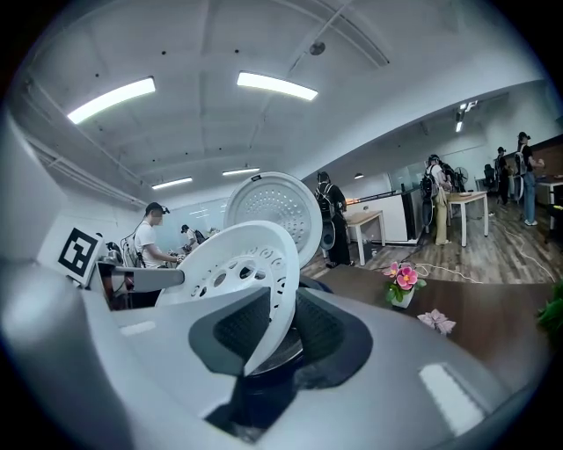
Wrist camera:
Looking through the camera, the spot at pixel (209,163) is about 424 cm away.
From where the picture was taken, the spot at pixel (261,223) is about 15 cm away.
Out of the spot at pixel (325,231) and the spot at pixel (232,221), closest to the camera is the spot at pixel (232,221).
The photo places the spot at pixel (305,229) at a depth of 31 cm.
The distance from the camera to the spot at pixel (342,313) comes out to 7 cm.
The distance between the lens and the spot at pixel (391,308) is 30 cm.
